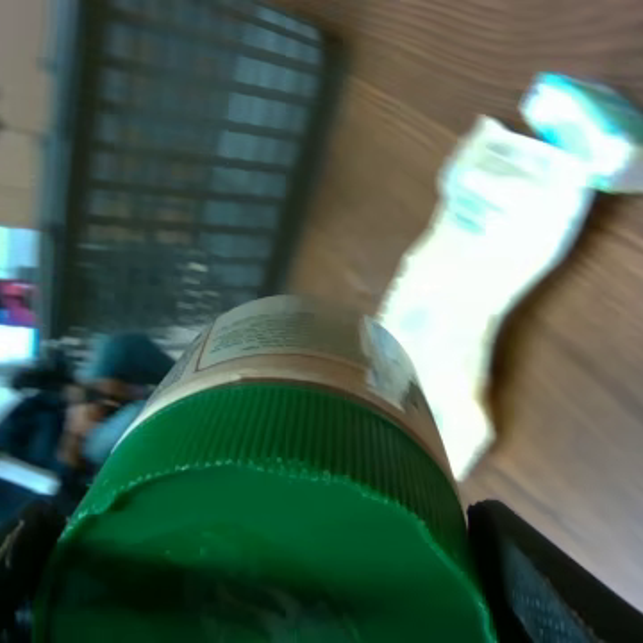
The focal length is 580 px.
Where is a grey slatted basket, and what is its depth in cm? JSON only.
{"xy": [200, 79], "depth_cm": 52.7}
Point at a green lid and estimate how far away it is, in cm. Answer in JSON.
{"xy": [268, 526], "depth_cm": 7.4}
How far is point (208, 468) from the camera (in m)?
0.072
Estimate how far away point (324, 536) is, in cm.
7.3
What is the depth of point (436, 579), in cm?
7.4
